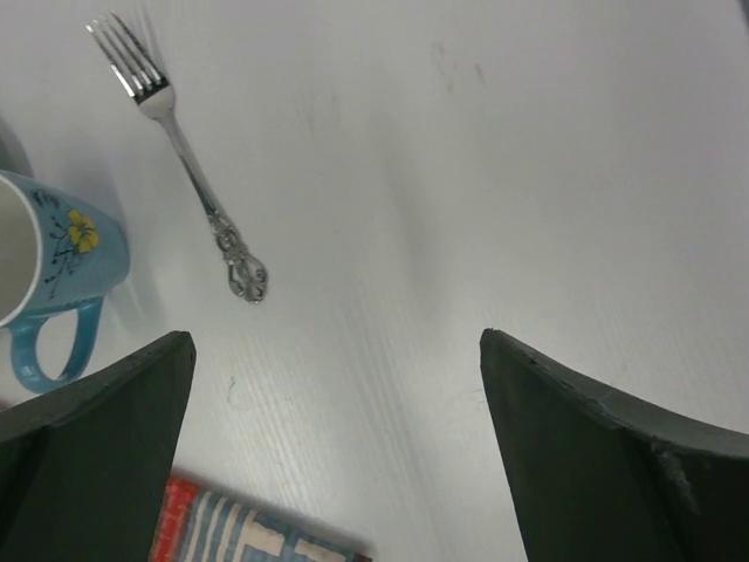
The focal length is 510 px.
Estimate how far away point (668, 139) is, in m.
0.298
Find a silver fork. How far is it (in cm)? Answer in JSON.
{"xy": [146, 84], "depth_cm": 33.3}
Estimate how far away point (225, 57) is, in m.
0.329
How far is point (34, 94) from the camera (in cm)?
34.7
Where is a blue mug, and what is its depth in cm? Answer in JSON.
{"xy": [8, 252], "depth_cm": 30.9}
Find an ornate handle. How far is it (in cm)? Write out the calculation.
Pixel: (247, 269)
Endpoints: (228, 220), (255, 302)
Size in pixels = sqrt((255 - 228)**2 + (302 - 220)**2) = 86 px
Physical size ~ 5.7 cm
Distance = focal length * physical size / size in pixels = 510 * 5.7 / 86 = 33.8 cm
